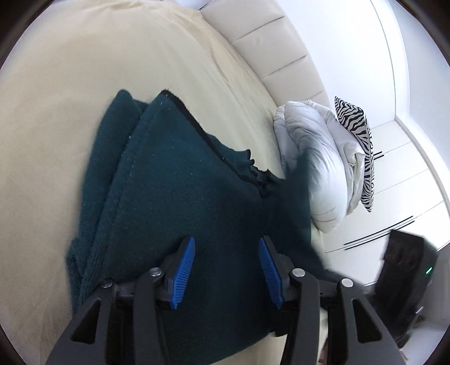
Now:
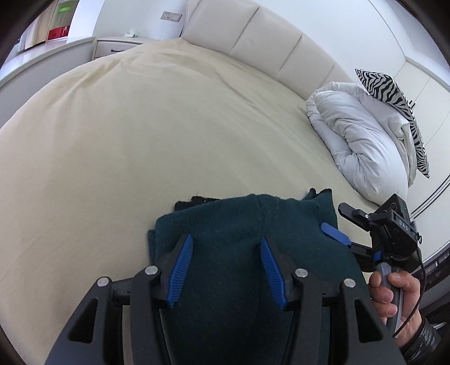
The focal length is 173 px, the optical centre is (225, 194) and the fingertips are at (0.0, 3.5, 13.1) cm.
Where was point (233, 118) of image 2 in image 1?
[206, 79]
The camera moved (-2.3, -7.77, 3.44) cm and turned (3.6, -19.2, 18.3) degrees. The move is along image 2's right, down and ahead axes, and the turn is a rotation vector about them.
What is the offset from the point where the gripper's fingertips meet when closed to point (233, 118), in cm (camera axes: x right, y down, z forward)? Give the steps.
In image 1: (206, 79)
Lens distortion: too large to triangulate
Depth by eye ≈ 29.6 cm
Right of the camera ≈ 1.5 cm
Down from the camera ≈ -14.0 cm
Offset = (right, down, depth) - fingertips = (1.5, -14.0, 29.6) - (0.0, 3.5, 13.1) = (1.5, -17.5, 16.5) cm
Between the fingers? no
